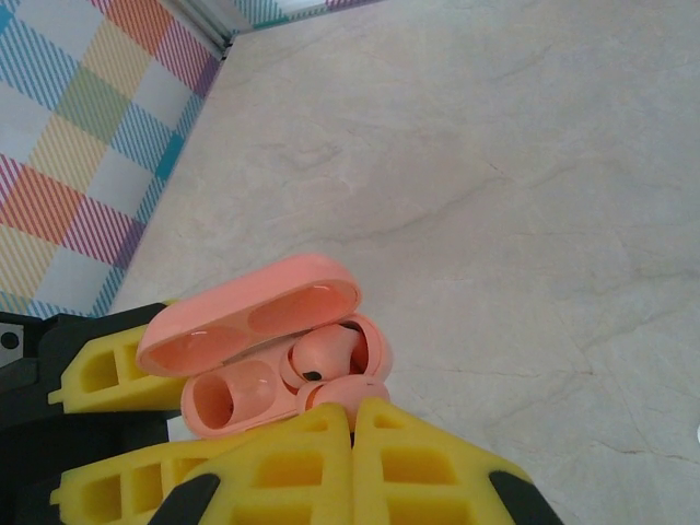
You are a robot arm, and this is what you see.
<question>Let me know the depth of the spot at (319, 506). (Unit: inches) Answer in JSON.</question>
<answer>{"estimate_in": 2.2}</answer>
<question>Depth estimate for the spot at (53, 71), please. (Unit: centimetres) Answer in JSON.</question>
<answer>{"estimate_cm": 61.1}</answer>
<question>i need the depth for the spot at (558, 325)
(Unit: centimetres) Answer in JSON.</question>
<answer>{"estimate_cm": 33.0}</answer>
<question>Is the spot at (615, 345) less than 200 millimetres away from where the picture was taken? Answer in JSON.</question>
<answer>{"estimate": false}</answer>
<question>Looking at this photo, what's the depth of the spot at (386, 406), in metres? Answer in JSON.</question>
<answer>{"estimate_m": 0.087}</answer>
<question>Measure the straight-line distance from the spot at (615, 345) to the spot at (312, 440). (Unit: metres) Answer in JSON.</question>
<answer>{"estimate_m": 0.309}</answer>
